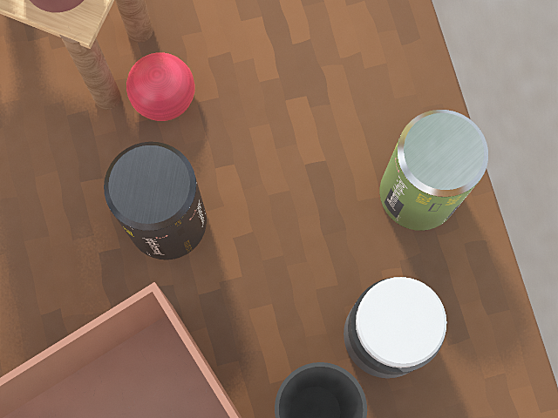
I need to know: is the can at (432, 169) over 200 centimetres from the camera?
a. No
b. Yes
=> a
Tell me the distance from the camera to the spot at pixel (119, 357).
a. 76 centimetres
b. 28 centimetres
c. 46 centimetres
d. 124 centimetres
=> a
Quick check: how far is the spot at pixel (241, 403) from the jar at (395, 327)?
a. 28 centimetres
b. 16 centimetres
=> b
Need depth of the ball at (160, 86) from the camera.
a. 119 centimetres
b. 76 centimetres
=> b
